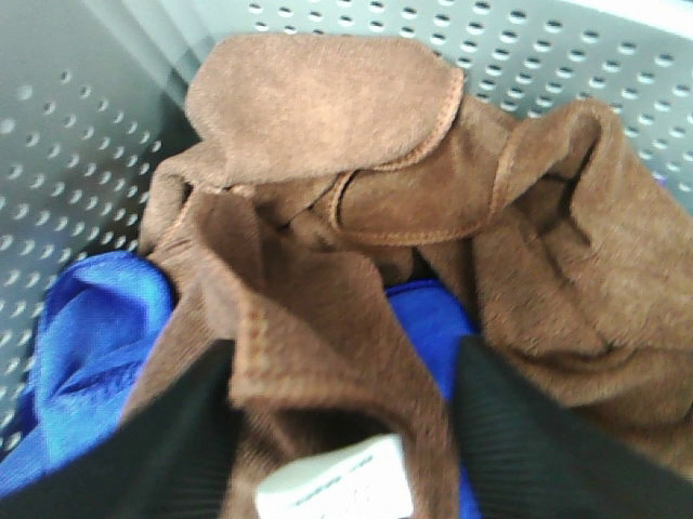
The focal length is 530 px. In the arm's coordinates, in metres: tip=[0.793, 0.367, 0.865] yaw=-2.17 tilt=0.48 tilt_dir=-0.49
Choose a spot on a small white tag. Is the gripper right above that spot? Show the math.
Small white tag: pixel (352, 481)
Where the gripper would land: (344, 376)
Offset right in the image ≈ 0.003 m
Offset up in the image ≈ -0.024 m
Image right, in the arm's axes = (cos(yaw), sin(yaw)) = (cos(-2.17), sin(-2.17)) = (-0.564, -0.826)
Image up, in the arm's axes = (-sin(yaw), cos(yaw)) = (0.826, -0.564)
Move = offset right × image right + offset up × image up = 0.003 × (-0.564, -0.826) + (-0.024) × (0.826, -0.564) = (-0.022, 0.011) m
Goal = tip + move = (0.793, 0.367) + (-0.022, 0.011) = (0.771, 0.378) m
Distance to move = √((-0.022)² + 0.011²) = 0.025 m
Lined up (within 0.02 m)? 0.025 ≥ 0.02, so no
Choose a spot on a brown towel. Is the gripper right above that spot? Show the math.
Brown towel: pixel (537, 216)
Where the gripper would land: (344, 376)
Offset right in the image ≈ 0.069 m
Offset up in the image ≈ 0.050 m
Image right, in the arm's axes = (cos(yaw), sin(yaw)) = (cos(-2.17), sin(-2.17)) = (-0.564, -0.826)
Image up, in the arm's axes = (-sin(yaw), cos(yaw)) = (0.826, -0.564)
Move = offset right × image right + offset up × image up = 0.069 × (-0.564, -0.826) + 0.050 × (0.826, -0.564) = (0.002, -0.085) m
Goal = tip + move = (0.793, 0.367) + (0.002, -0.085) = (0.795, 0.282) m
Distance to move = √(0.002² + (-0.085)²) = 0.085 m
Lined up (within 0.02 m)? 0.085 ≥ 0.02, so no
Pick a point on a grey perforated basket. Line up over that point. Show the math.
Grey perforated basket: pixel (97, 72)
Where the gripper would land: (344, 376)
Offset right in the image ≈ -0.079 m
Offset up in the image ≈ 0.086 m
Image right, in the arm's axes = (cos(yaw), sin(yaw)) = (cos(-2.17), sin(-2.17)) = (-0.564, -0.826)
Image up, in the arm's axes = (-sin(yaw), cos(yaw)) = (0.826, -0.564)
Move = offset right × image right + offset up × image up = -0.079 × (-0.564, -0.826) + 0.086 × (0.826, -0.564) = (0.116, 0.017) m
Goal = tip + move = (0.793, 0.367) + (0.116, 0.017) = (0.909, 0.384) m
Distance to move = √(0.116² + 0.017²) = 0.117 m
Lined up before the move (within 0.02 m)? 0.117 ≥ 0.02, so no
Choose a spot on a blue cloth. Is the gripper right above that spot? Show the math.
Blue cloth: pixel (109, 305)
Where the gripper would land: (344, 376)
Offset right in the image ≈ -0.087 m
Offset up in the image ≈ 0.013 m
Image right, in the arm's axes = (cos(yaw), sin(yaw)) = (cos(-2.17), sin(-2.17)) = (-0.564, -0.826)
Image up, in the arm's axes = (-sin(yaw), cos(yaw)) = (0.826, -0.564)
Move = offset right × image right + offset up × image up = -0.087 × (-0.564, -0.826) + 0.013 × (0.826, -0.564) = (0.060, 0.065) m
Goal = tip + move = (0.793, 0.367) + (0.060, 0.065) = (0.853, 0.432) m
Distance to move = √(0.060² + 0.065²) = 0.088 m
Lined up (within 0.02 m)? 0.088 ≥ 0.02, so no
